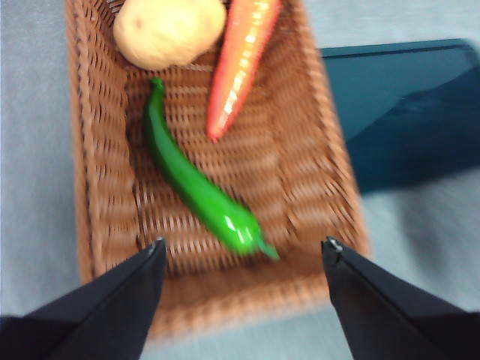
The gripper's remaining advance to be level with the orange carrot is 20 centimeters.
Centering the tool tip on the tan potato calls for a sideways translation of 6 centimeters left.
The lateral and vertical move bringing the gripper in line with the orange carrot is 1 centimeter left and 6 centimeters up.
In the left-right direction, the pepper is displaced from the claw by 4 centimeters left.
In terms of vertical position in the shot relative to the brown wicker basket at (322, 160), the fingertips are further down.
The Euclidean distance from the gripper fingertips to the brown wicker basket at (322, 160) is 17 centimeters.
